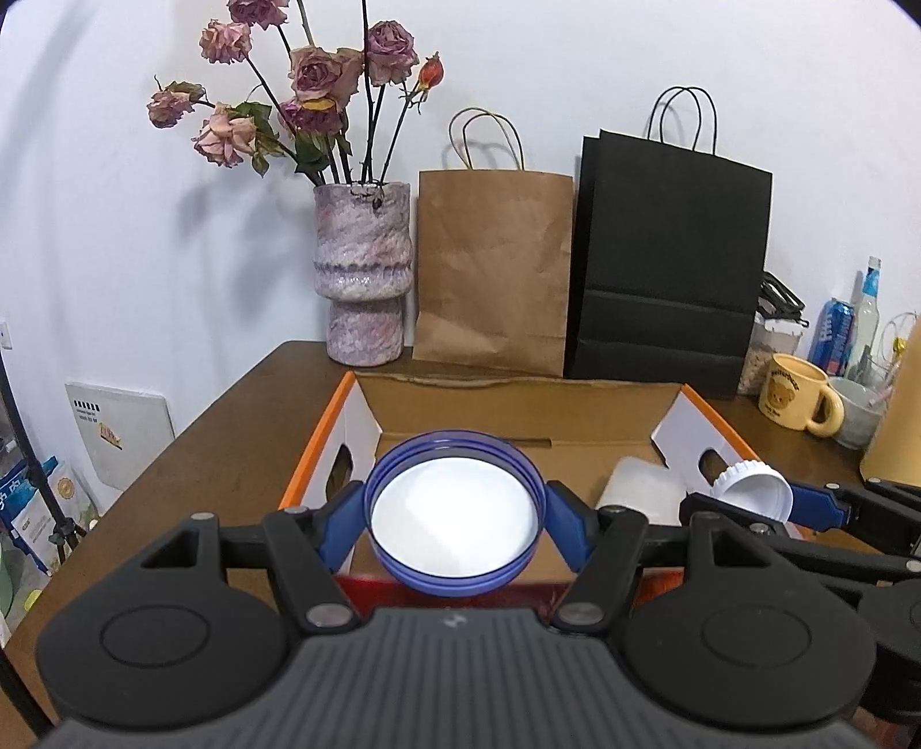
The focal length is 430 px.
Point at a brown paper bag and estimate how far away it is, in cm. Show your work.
Location: (494, 230)
Edge pixels: (417, 237), (570, 245)
Span in pixels = √((570 − 417)² + (245 − 237)²) = 153 px
Physical span ≈ 20.8 cm
Distance from the camera = focal length × physical span / span in pixels = 430 × 20.8 / 153 = 58.5 cm
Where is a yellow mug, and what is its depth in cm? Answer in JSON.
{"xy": [794, 391], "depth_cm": 44.6}
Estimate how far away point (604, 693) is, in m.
0.04
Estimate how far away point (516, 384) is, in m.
0.40
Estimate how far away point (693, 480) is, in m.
0.34
